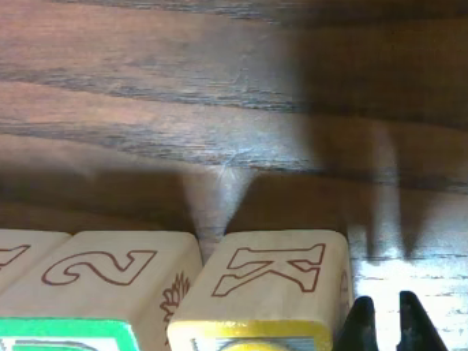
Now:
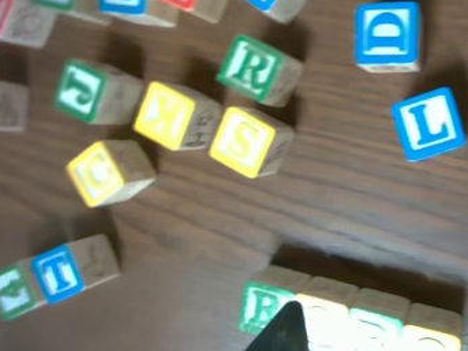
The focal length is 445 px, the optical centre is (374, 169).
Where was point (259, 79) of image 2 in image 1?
out of view
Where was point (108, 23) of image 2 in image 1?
out of view
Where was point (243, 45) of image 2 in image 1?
out of view
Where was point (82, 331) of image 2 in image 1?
out of view
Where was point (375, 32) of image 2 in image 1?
out of view
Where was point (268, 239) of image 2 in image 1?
out of view
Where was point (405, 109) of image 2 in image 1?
out of view
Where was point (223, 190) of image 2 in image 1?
out of view
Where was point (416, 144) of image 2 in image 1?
out of view
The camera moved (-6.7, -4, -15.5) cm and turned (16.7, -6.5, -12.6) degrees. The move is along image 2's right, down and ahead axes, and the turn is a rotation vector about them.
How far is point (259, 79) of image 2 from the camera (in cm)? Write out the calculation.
In image 1: out of view, so can't triangulate
Depth ~ 23.5 cm
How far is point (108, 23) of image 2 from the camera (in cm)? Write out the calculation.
In image 1: out of view, so can't triangulate
Depth ~ 28.4 cm
